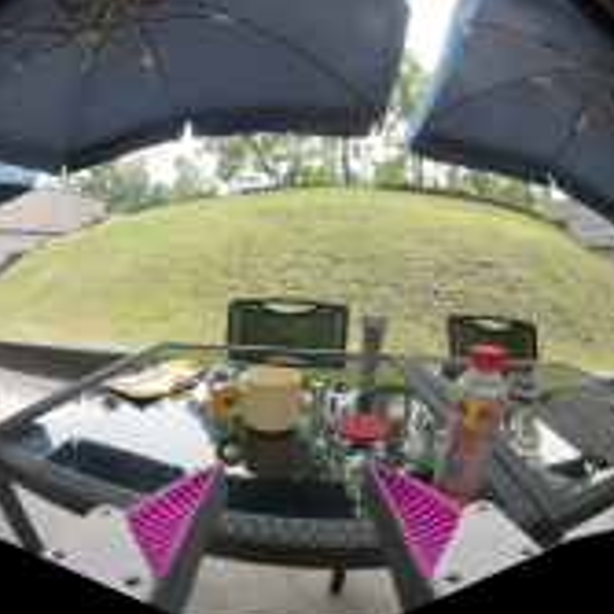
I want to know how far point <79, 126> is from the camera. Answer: Approximately 1.65 m.
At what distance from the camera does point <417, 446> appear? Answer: Approximately 0.43 m.
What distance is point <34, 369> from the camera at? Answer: Approximately 2.45 m.
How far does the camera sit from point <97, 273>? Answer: Approximately 4.07 m.
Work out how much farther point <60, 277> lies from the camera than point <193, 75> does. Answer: Approximately 2.62 m.
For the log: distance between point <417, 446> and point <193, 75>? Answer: Approximately 2.10 m.
